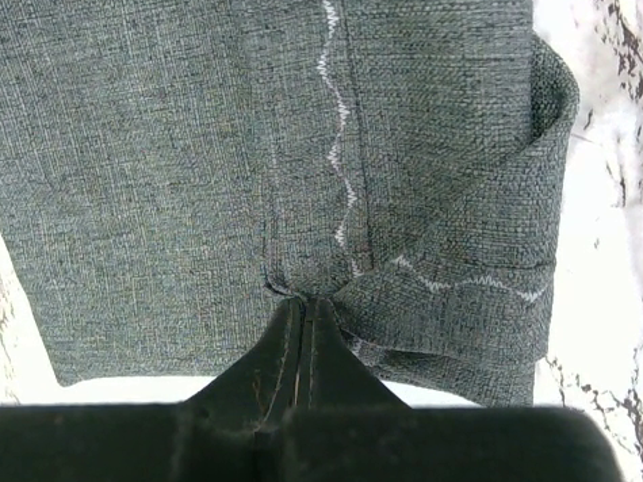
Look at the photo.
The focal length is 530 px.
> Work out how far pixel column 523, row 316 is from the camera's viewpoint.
Maybe 12.0 cm.
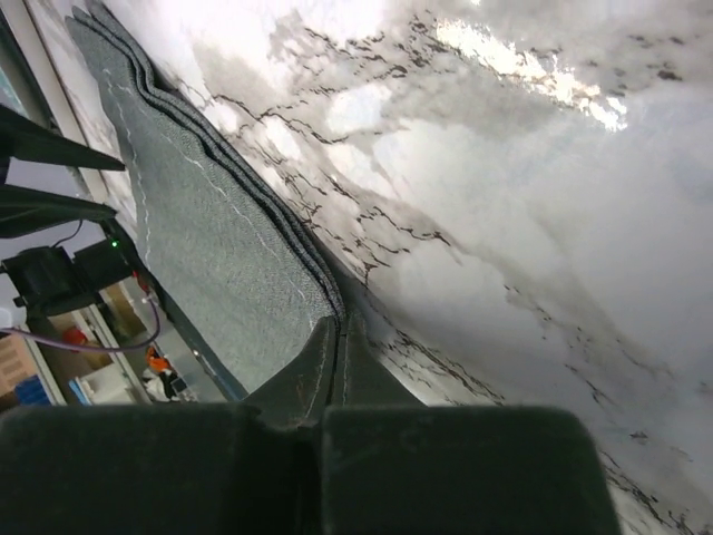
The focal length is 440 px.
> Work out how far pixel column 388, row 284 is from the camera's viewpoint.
Maybe 14.6 cm.
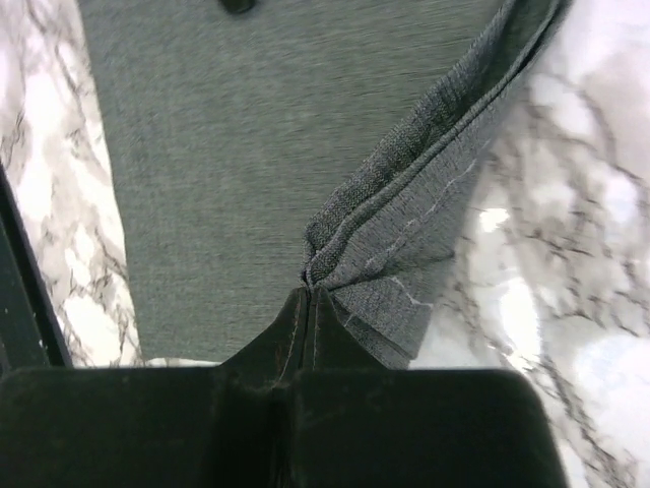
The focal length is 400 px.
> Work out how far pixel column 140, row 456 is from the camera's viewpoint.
Maybe 3.0 cm.
